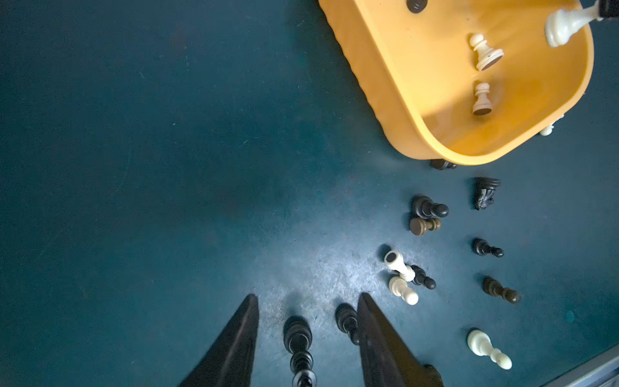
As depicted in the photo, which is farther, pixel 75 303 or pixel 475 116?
pixel 475 116

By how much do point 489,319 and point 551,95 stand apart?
20.3 centimetres

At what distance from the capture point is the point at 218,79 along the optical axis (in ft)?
0.63

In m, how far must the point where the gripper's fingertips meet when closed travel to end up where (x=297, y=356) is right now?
0.10

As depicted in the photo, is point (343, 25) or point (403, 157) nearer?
point (343, 25)

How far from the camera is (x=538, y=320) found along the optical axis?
230mm

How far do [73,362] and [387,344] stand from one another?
0.817 ft

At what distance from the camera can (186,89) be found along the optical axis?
0.614ft

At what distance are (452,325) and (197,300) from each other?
9.61 inches

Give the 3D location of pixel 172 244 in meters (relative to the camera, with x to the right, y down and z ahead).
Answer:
(-0.113, 0.044, 0.183)

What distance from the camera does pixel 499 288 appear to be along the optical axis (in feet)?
0.69

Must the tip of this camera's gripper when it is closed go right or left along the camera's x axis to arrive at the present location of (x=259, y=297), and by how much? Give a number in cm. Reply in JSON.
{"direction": "left", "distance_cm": 4.2}

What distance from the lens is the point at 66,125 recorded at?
0.17 meters

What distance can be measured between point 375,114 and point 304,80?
72 millimetres

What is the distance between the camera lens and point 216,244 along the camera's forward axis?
188mm

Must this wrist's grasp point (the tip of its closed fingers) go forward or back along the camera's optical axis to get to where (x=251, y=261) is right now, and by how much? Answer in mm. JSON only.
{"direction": "forward", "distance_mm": 96}

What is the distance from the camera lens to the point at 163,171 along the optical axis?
0.601ft

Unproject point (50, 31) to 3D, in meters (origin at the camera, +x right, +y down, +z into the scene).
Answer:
(-0.206, -0.118, 0.173)

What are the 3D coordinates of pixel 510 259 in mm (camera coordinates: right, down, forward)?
(213, 70, 226)

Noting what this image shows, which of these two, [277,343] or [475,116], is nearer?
[277,343]

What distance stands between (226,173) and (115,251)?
0.11m

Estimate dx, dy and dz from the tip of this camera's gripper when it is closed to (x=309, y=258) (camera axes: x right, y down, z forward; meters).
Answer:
(0.003, 0.010, 0.103)

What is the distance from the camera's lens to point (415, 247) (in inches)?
8.36

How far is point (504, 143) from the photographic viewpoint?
0.515 feet

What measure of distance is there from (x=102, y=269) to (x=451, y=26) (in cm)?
37.8
